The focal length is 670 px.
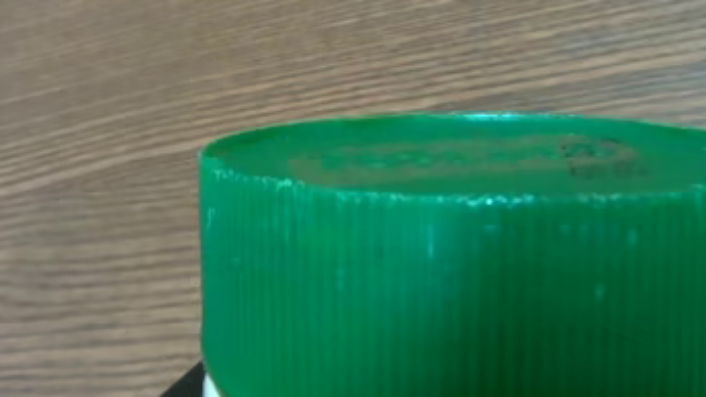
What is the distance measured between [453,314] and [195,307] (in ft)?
0.500

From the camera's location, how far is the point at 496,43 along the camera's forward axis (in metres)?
0.196

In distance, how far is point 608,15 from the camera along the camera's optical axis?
184 millimetres

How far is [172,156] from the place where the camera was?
0.231 m

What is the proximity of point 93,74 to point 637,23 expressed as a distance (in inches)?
8.07

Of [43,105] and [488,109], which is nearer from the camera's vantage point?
[488,109]

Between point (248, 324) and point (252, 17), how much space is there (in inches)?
8.14

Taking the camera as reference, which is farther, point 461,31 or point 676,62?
point 461,31

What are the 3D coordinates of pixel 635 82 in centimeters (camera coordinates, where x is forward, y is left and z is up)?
(16.9, -7.6, 3.1)

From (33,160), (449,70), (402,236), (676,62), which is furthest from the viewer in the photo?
(33,160)

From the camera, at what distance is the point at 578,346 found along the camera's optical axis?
0.052 meters

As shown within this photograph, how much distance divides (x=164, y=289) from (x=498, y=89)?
112mm

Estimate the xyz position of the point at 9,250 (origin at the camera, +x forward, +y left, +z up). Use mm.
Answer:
(240, 112, -17)

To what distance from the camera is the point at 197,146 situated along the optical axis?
0.748 feet

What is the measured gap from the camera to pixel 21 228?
244 mm

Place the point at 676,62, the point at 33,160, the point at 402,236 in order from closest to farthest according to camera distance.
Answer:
the point at 402,236, the point at 676,62, the point at 33,160

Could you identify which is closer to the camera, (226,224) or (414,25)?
(226,224)

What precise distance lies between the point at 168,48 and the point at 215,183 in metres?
0.214

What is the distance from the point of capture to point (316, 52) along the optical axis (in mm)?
228

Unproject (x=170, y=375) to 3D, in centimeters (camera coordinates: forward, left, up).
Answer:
(18.6, 4.7, -4.7)

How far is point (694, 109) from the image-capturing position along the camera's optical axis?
0.521 feet

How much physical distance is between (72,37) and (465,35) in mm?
177

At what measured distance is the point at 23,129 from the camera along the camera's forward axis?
273 millimetres
